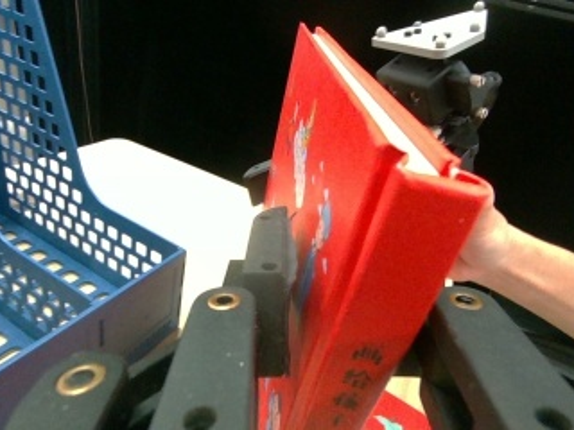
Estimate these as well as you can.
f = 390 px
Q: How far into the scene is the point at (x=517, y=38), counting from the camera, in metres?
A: 1.017 metres
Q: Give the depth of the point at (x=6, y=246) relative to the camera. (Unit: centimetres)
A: 27.4 centimetres
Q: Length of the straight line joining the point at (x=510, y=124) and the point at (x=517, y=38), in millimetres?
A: 225 millimetres
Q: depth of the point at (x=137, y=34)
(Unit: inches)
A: 60.9 inches
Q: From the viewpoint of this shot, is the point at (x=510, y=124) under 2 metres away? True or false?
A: true
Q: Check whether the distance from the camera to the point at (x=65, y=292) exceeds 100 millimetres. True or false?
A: true
